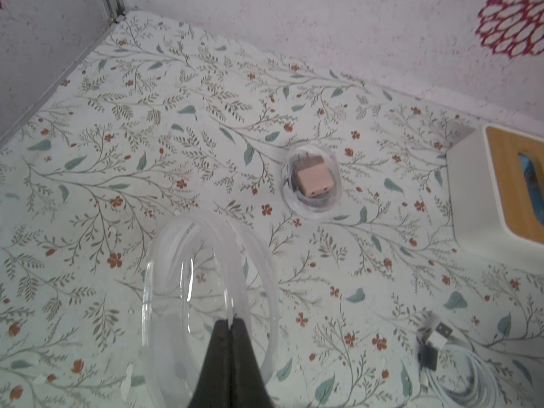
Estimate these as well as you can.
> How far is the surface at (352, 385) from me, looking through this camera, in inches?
10.4 in
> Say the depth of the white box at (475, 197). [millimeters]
363 mm
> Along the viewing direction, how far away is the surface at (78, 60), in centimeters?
36.0 cm
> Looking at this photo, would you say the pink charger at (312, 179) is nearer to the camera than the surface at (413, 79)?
yes
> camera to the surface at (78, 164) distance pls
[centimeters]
28.4 cm
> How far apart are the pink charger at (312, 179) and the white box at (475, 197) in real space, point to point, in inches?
8.8 in
